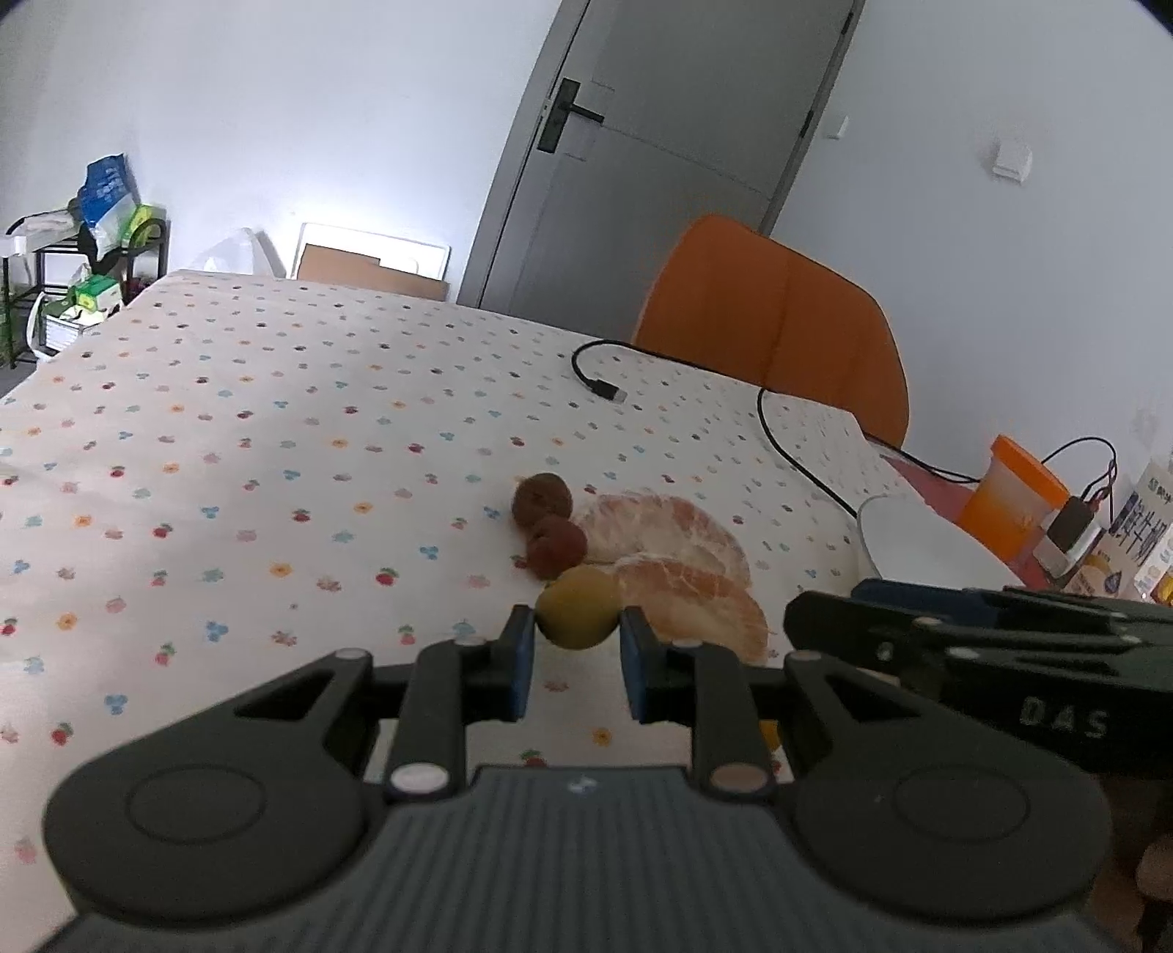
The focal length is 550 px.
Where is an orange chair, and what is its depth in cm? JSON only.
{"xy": [778, 323], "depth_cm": 72.7}
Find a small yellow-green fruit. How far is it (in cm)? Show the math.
Pixel: (578, 607)
Edge pixels: (543, 633), (617, 584)
Size in pixels = √((617 − 543)² + (633 − 584)²) = 89 px
Physical size ≈ 2.6 cm
Distance = focal length × physical size / size in pixels = 550 × 2.6 / 89 = 16.1 cm
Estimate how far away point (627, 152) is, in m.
1.38
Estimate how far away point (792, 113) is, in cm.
134.9
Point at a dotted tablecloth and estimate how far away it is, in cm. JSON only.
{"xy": [257, 455], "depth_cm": 20.7}
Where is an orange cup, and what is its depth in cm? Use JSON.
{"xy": [1016, 495], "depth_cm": 39.3}
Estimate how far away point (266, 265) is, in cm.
122.7
